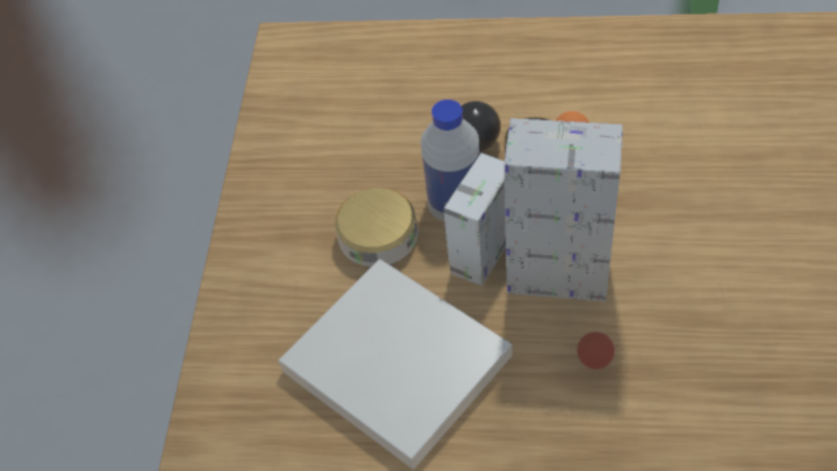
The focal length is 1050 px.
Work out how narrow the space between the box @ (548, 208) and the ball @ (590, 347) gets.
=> About 5.0 cm
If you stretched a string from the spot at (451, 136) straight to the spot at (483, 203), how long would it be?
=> About 8.1 cm
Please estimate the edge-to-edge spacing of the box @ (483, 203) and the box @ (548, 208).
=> About 0.7 cm
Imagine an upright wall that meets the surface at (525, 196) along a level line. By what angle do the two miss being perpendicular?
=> About 90 deg
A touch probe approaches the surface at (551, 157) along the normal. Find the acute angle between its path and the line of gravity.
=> About 0 deg
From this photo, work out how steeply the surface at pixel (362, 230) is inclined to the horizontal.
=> About 0 deg
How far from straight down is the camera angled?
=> About 37 deg
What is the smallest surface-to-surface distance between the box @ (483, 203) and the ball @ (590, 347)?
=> About 12.1 cm
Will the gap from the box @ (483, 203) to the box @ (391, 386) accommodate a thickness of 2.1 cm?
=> Yes
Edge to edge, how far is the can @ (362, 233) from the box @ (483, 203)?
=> About 4.9 cm
